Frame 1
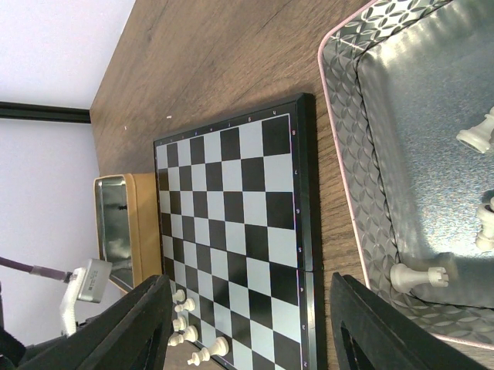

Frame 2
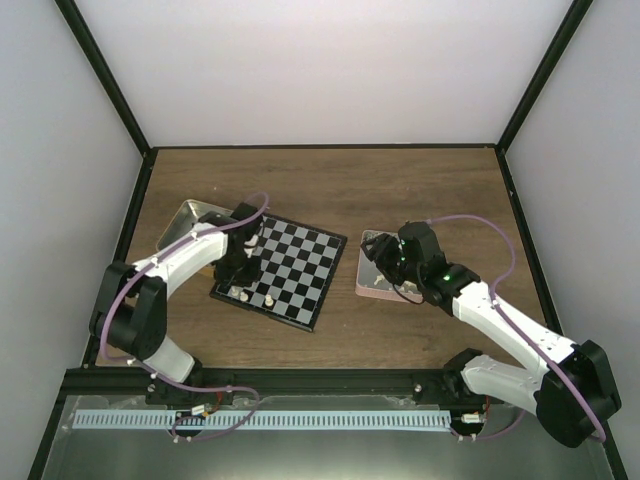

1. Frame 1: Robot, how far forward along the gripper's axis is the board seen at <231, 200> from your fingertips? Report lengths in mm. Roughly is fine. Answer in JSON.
{"result_mm": 202}
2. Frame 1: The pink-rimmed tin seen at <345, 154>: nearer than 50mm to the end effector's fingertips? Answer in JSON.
{"result": false}
